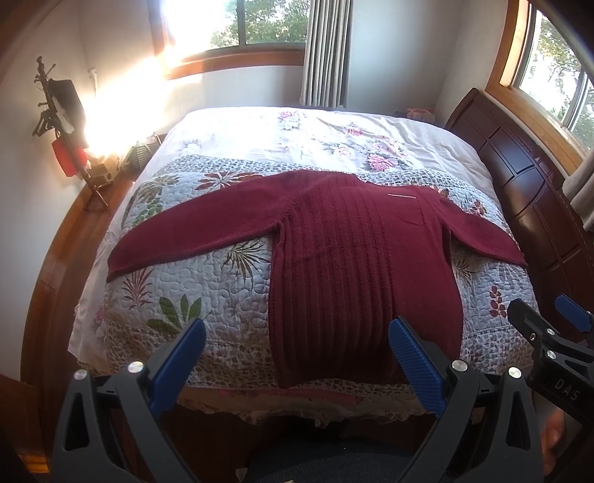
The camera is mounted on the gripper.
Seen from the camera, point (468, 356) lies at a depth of 40.4 centimeters.
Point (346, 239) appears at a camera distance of 48.2 centimeters.
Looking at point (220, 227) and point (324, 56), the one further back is point (324, 56).
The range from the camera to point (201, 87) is 153.9 centimeters.
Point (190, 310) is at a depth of 37.1 centimeters.
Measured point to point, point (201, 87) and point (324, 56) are 111.1 centimeters apart.
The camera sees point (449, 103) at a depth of 133.0 centimeters.
